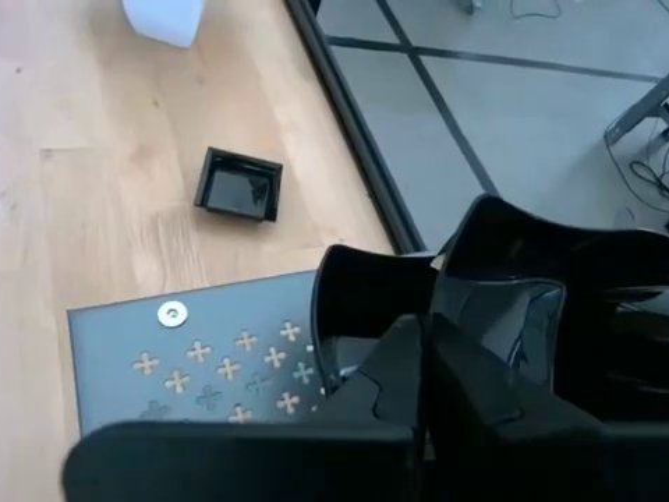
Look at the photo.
depth of the grey box @ (188, 354)	15.2 cm
distant one of the surface at (279, 222), the surface at (409, 399)	The surface at (279, 222)
the surface at (555, 25) distance to camera	295.7 cm
measured distance the grey box @ (188, 354) to the surface at (409, 399)	10.7 cm
depth difference (the surface at (212, 398) farther than the surface at (608, 308))	2.1 cm
estimated depth of the surface at (349, 101)	46.8 cm
the surface at (414, 102) depth	198.4 cm
the surface at (608, 308) / the surface at (212, 398) distance	12.5 cm
